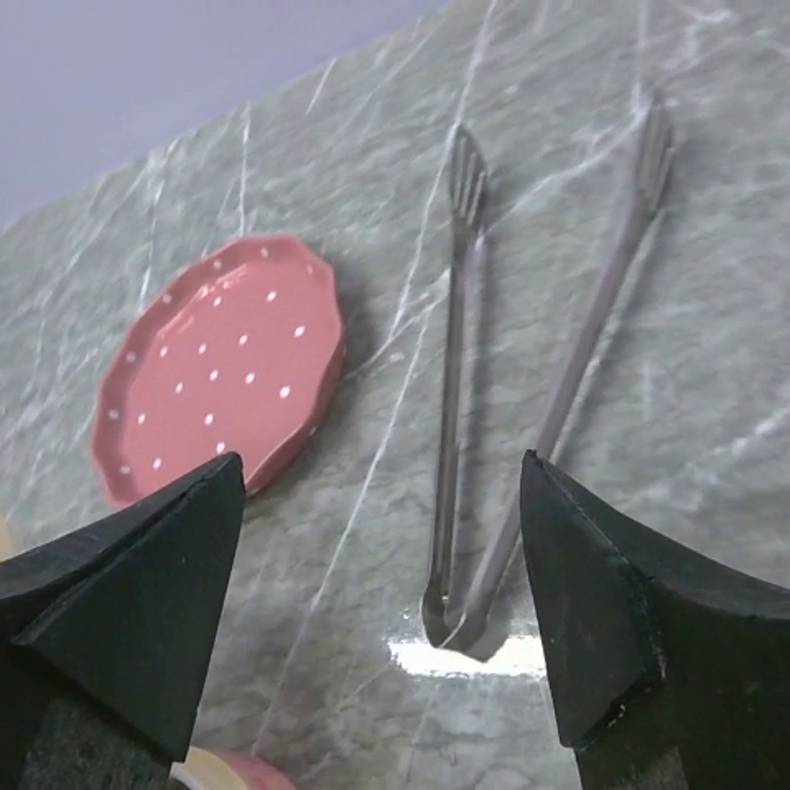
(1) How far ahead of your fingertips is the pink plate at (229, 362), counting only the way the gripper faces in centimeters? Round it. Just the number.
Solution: 19
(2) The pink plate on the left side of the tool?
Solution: yep
